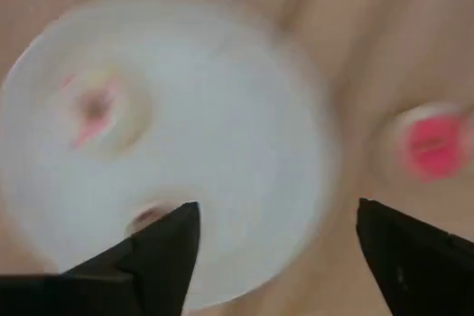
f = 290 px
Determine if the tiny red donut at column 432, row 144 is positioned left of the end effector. No.
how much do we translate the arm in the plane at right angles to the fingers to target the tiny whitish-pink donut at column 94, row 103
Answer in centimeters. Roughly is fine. 10 cm left; 3 cm up.
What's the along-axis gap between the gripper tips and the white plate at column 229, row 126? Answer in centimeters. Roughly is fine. Roughly 9 cm.
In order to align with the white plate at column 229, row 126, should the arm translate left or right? Left.
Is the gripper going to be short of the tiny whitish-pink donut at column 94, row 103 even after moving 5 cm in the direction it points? Yes.
